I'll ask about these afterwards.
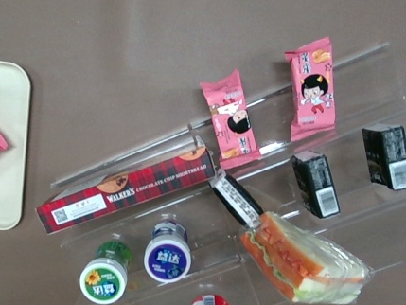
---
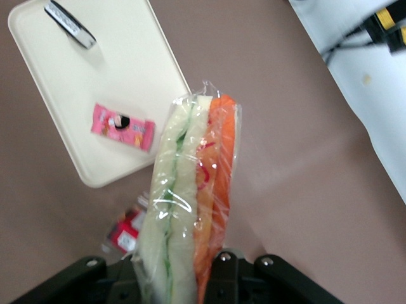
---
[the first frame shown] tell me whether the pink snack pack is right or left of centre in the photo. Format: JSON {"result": "right"}
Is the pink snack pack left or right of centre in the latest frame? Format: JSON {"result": "left"}
